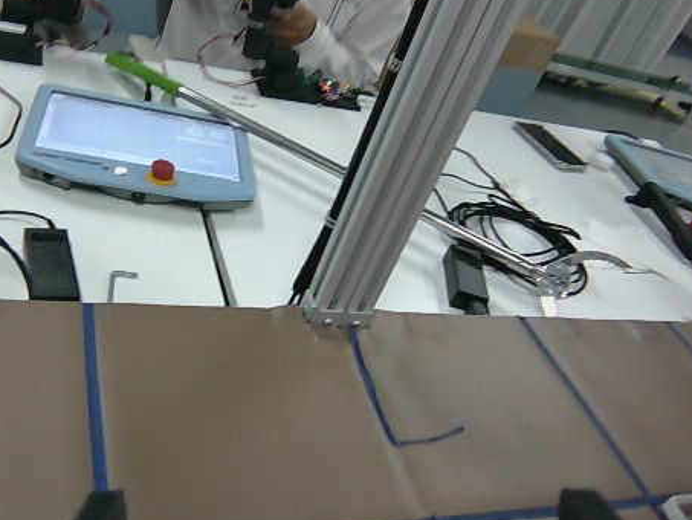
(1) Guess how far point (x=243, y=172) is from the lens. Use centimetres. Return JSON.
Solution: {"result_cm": 83.5}
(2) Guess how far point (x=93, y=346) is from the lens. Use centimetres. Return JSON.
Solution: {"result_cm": 52.7}
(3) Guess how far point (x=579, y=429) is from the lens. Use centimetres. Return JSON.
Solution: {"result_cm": 63.1}
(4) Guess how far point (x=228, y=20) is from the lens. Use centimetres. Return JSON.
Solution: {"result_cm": 105.8}
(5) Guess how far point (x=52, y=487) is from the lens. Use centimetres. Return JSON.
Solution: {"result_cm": 44.7}
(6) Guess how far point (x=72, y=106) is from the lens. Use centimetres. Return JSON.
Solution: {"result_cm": 81.3}
